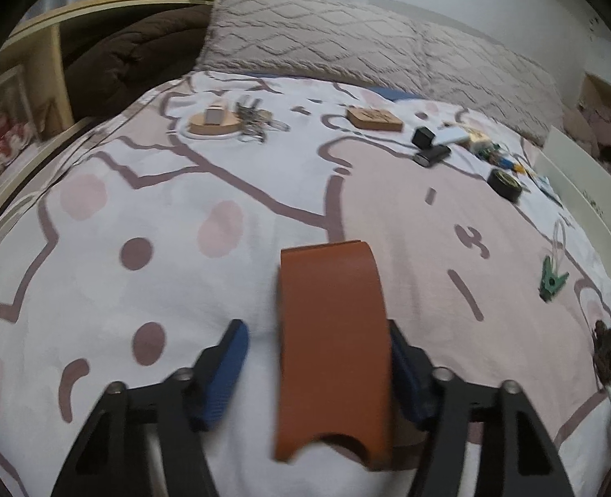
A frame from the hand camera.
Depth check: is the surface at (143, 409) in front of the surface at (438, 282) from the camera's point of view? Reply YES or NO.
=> YES.
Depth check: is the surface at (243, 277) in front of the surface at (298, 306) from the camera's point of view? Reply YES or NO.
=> NO.
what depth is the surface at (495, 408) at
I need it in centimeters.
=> 5.2 cm.
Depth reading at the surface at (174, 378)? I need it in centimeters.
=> 6.9 cm.
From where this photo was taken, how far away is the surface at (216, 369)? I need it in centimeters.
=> 7.6 cm.
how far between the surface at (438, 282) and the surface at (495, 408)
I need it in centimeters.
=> 8.8 cm.
